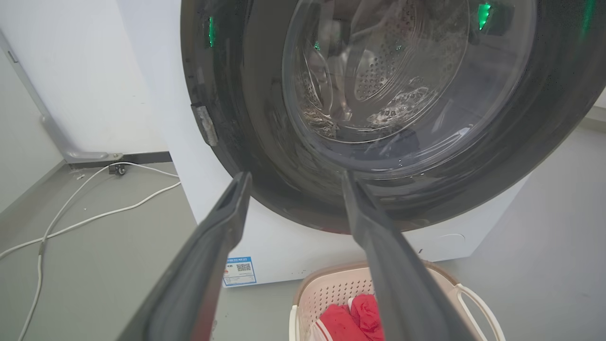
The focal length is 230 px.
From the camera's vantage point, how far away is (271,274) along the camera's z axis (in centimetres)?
51.9

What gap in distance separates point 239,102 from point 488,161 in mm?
369

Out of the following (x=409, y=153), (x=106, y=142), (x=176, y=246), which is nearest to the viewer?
(x=409, y=153)

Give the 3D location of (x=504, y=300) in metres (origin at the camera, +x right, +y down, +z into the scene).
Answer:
(0.469, 0.318, 0.511)

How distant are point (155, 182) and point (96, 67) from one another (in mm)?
452

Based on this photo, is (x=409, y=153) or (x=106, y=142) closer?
(x=409, y=153)

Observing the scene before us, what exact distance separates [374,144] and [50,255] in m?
0.956

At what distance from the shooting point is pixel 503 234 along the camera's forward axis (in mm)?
669

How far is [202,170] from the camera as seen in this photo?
13.02 inches

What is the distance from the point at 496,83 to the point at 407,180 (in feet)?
0.591

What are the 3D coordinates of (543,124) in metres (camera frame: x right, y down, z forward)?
(0.333, -0.053, 0.304)

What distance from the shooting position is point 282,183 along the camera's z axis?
33.0 cm

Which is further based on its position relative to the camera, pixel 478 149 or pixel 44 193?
pixel 44 193

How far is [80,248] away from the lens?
0.669 metres

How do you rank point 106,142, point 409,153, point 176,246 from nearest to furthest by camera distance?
point 409,153 < point 176,246 < point 106,142

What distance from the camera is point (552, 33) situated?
24.8cm

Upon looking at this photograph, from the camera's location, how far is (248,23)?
22.1 centimetres

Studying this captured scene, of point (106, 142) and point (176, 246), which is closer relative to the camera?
point (176, 246)

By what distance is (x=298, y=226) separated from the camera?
0.424 meters

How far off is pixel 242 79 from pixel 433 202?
344 millimetres

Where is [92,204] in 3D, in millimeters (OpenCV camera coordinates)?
(-767, 152, 821)

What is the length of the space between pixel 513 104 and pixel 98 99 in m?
1.188

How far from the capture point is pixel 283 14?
0.752ft
